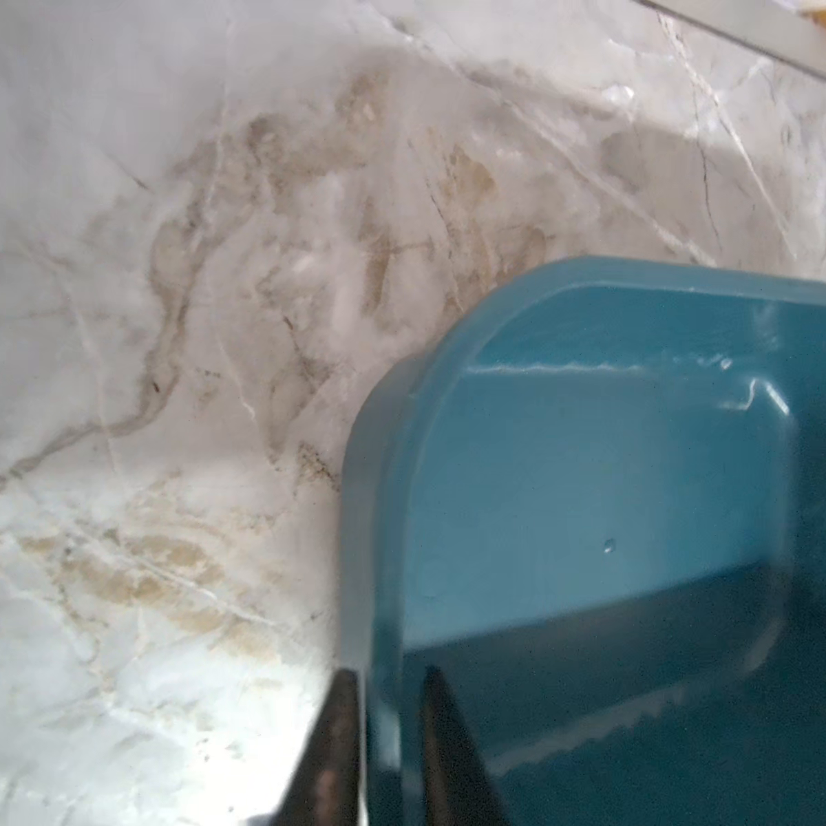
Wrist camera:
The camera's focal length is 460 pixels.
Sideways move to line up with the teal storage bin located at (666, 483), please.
4.3 in right
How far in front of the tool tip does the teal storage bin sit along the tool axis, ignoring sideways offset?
3.8 in
